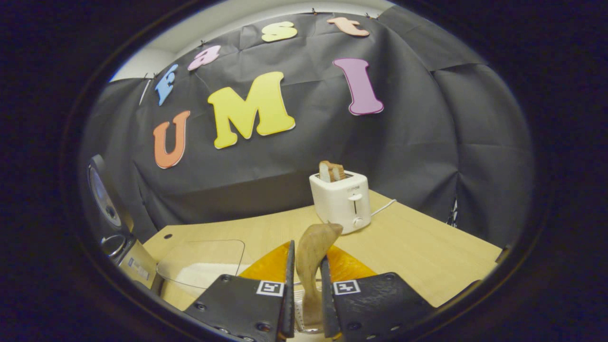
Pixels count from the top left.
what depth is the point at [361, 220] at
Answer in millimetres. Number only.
396
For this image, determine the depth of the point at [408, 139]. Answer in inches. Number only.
20.4
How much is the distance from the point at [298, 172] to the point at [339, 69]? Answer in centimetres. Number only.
51.6
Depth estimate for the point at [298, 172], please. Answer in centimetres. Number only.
59.6
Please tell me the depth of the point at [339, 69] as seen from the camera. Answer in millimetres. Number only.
446
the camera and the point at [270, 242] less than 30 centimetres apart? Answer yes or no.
No.
